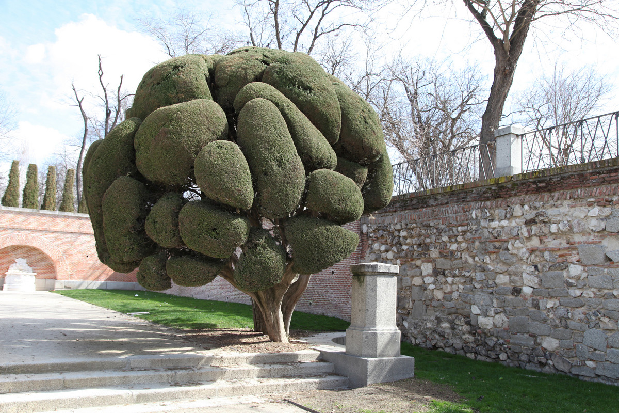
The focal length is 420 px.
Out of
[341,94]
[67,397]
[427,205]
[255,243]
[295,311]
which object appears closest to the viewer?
[67,397]

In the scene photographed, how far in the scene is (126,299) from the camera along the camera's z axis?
15.5m

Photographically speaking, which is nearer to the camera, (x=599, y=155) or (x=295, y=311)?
(x=599, y=155)

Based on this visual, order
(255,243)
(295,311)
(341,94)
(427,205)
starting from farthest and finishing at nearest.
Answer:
1. (295,311)
2. (427,205)
3. (341,94)
4. (255,243)

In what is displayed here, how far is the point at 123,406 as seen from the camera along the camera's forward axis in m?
4.50

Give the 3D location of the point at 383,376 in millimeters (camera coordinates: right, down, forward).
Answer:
(1030, 2365, 5895)

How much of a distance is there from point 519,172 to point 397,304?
3.61 metres

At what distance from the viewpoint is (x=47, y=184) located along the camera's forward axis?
76.9 feet

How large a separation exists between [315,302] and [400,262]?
3.66m

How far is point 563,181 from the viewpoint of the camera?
255 inches

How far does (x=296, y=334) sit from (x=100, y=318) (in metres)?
4.93

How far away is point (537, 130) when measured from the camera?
7270 millimetres

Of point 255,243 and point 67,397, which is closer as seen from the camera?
point 67,397

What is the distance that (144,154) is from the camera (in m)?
5.72

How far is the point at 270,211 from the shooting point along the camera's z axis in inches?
224

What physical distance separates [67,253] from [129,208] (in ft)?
60.6

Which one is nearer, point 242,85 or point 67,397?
point 67,397

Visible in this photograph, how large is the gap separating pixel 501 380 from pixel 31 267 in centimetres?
2173

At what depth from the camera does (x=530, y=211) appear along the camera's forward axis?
6914mm

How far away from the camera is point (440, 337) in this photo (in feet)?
26.4

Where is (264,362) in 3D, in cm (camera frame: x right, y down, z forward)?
(-65, 227, 615)

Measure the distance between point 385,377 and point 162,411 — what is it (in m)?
3.00

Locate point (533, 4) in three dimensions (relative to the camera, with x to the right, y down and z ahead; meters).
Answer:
(5.37, -4.84, 10.14)
